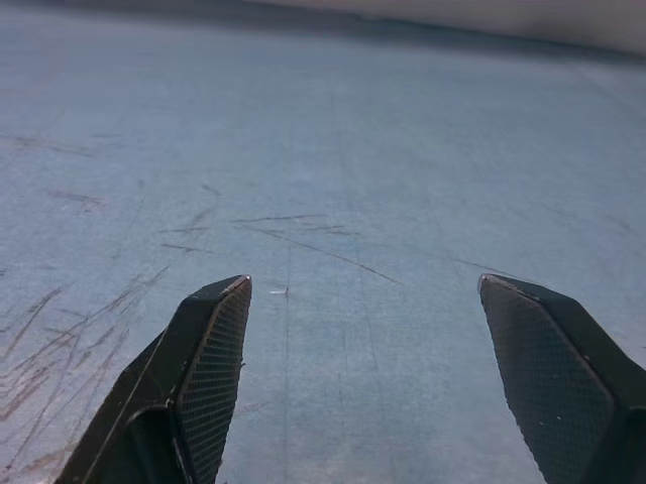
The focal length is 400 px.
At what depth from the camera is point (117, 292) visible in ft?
0.562

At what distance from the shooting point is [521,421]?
85 millimetres

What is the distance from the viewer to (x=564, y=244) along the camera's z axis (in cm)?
24.6

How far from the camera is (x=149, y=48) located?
1.230ft

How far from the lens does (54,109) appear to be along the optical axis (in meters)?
0.276

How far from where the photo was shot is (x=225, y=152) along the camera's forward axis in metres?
0.269

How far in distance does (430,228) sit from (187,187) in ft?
0.484

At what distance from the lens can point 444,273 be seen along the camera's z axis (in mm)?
213

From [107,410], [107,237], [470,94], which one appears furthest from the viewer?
[470,94]

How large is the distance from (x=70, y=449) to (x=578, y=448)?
0.141 metres

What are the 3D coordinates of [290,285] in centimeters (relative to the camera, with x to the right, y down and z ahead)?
(-1.3, 2.0, 18.8)

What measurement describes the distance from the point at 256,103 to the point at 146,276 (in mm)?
199

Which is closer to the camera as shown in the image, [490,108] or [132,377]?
[132,377]

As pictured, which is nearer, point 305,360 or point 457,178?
point 305,360

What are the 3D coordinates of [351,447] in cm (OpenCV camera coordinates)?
(1.2, 7.3, 14.1)

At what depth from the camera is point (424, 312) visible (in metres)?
0.192

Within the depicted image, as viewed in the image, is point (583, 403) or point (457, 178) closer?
point (583, 403)

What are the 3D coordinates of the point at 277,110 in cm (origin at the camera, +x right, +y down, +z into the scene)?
(-3.3, -10.8, 32.3)

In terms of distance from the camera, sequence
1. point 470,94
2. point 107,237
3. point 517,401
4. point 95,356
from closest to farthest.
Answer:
point 517,401
point 95,356
point 107,237
point 470,94

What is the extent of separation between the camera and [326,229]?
0.225 metres

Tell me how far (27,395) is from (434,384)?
0.152 metres

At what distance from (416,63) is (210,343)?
439 millimetres

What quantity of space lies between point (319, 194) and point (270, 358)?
4.71 inches
